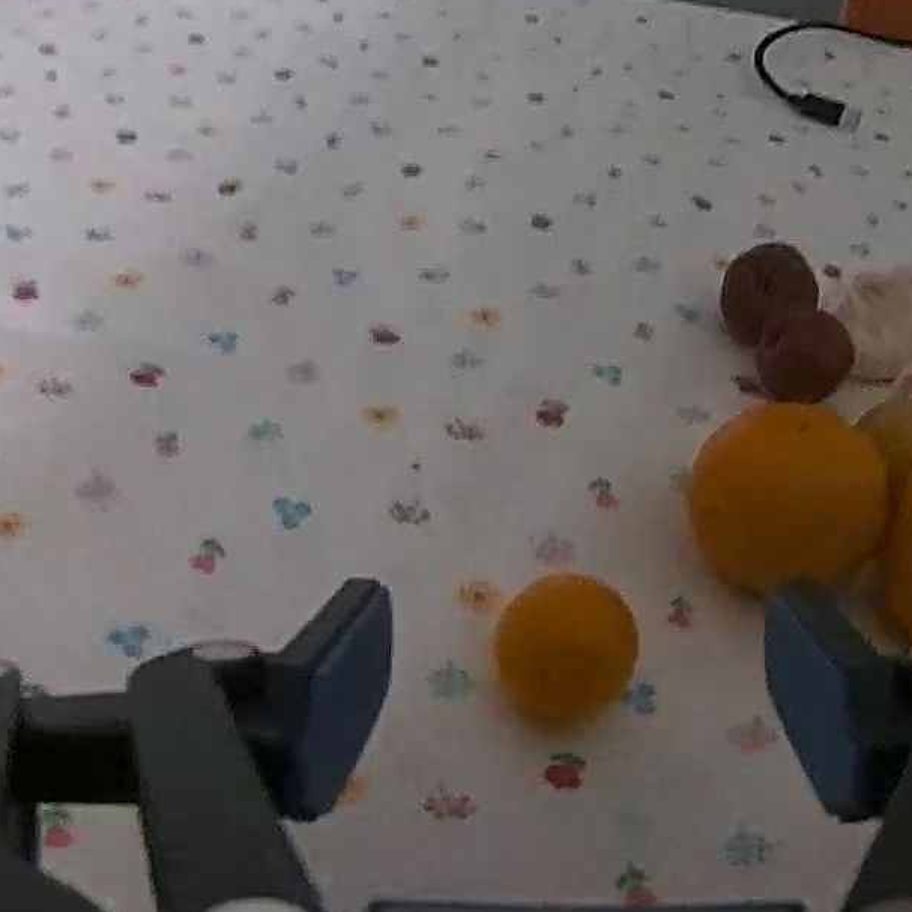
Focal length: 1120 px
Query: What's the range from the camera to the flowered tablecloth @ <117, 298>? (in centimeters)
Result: 25.1 centimeters
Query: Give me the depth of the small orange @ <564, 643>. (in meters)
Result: 0.177 meters
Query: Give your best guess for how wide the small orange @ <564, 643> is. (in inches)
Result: 1.0 inches
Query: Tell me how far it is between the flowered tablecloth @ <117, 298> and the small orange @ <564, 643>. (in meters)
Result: 0.144 meters
